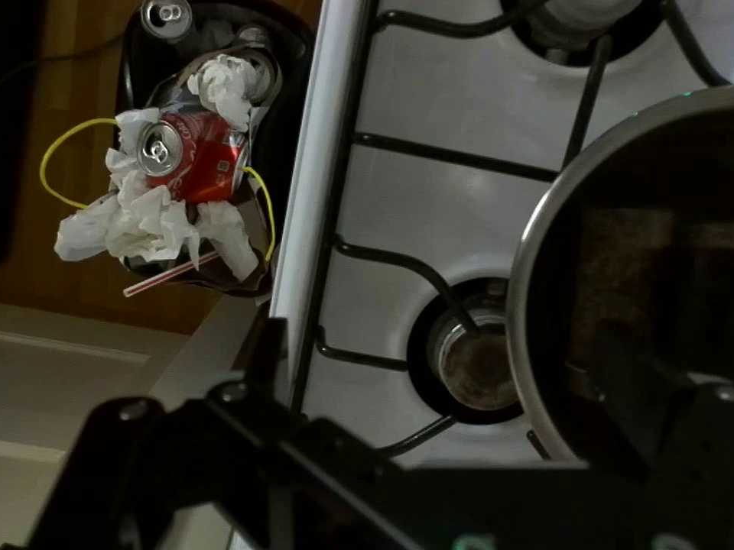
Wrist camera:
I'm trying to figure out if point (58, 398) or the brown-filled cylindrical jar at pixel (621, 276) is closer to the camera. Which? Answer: Looks like the brown-filled cylindrical jar at pixel (621, 276).
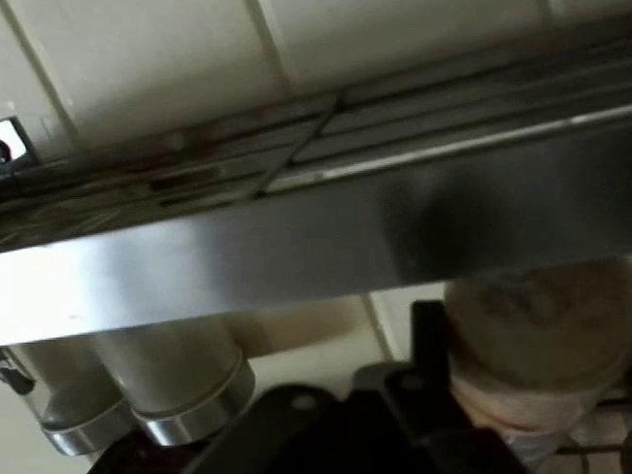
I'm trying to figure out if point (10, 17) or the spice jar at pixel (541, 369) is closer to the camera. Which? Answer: Looks like the spice jar at pixel (541, 369).
